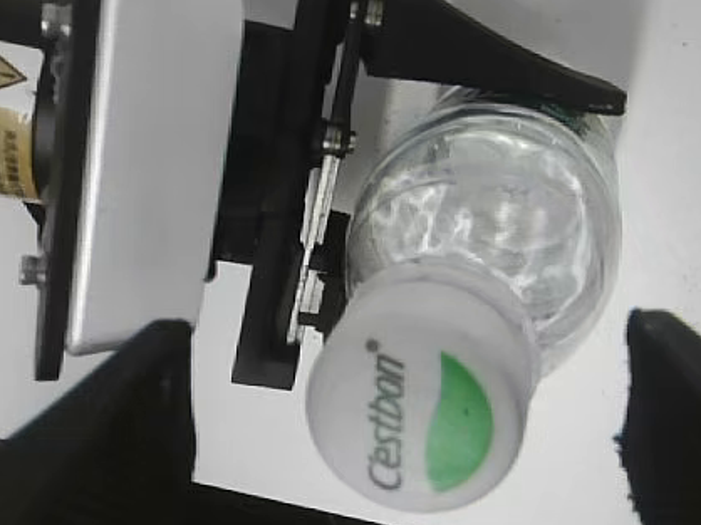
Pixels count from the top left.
How far is the cap near (418, 403) from my fingertips, in centimetres?
=> About 1 centimetre
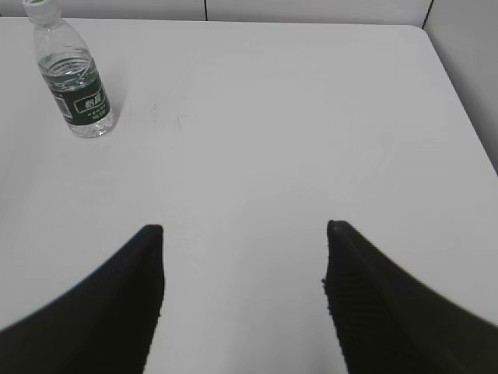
How far is the bottle from my fingertips, in centimetres?
=> About 37 centimetres
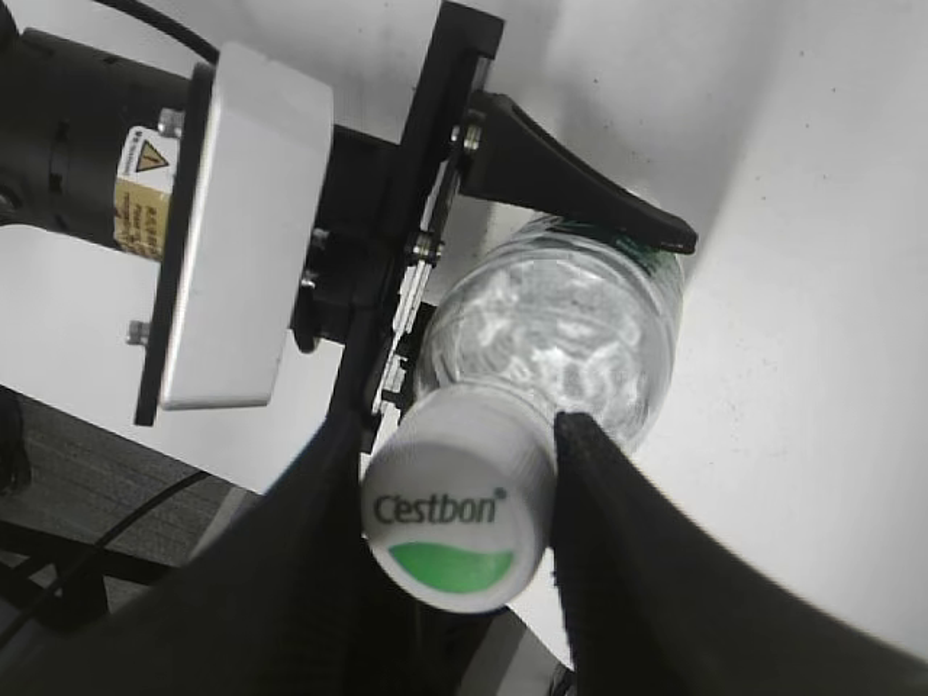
How far is the bottle near (557, 340) from my fingertips, in centimetres?
=> About 5 centimetres
